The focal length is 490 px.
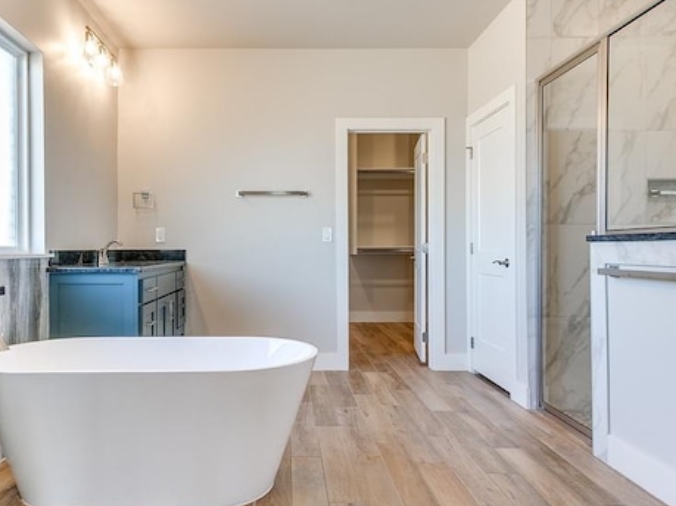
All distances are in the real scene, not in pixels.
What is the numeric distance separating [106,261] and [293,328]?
4.82 feet

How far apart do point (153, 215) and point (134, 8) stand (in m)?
1.47

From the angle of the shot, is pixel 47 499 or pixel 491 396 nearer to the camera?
pixel 47 499

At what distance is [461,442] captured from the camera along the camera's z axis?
8.27 ft

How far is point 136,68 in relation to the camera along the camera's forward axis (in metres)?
3.68

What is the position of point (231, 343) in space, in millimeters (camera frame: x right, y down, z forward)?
(-527, 445, 2425)

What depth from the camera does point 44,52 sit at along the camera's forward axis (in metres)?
2.44

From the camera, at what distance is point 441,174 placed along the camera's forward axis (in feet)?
12.9

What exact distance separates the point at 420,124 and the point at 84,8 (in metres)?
2.49

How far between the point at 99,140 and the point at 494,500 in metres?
3.12

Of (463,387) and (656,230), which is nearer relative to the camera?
(656,230)

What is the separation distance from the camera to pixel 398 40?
12.1 feet

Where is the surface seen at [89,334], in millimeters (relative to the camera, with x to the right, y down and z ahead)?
(-1344, 439, 2599)

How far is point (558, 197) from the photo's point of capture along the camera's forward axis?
10.2 feet

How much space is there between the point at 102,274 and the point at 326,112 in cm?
211

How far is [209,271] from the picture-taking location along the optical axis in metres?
3.79

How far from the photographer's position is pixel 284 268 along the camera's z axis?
12.6ft

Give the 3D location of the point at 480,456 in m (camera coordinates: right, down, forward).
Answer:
(0.65, 0.93, 2.35)

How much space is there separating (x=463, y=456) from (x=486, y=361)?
1396mm

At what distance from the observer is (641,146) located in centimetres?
278

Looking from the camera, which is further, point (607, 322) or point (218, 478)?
point (607, 322)

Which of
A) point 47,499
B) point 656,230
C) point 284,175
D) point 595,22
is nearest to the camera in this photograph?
point 47,499

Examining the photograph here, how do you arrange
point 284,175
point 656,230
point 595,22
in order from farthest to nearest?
point 284,175, point 595,22, point 656,230
